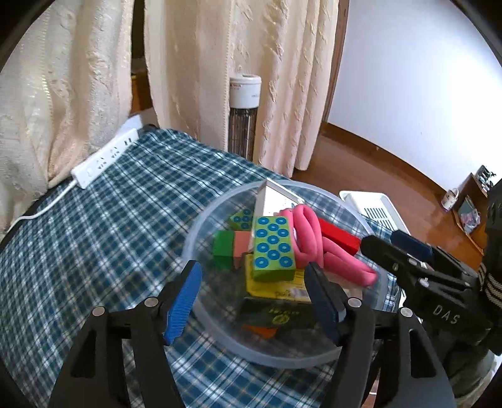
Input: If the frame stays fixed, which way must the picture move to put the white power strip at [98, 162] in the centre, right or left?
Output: right
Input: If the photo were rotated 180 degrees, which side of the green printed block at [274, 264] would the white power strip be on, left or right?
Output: right
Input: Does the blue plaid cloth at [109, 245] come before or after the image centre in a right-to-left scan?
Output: after
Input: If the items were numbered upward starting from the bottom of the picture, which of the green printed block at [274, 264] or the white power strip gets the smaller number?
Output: the green printed block
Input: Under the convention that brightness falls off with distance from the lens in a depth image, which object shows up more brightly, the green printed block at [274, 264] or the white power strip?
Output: the green printed block
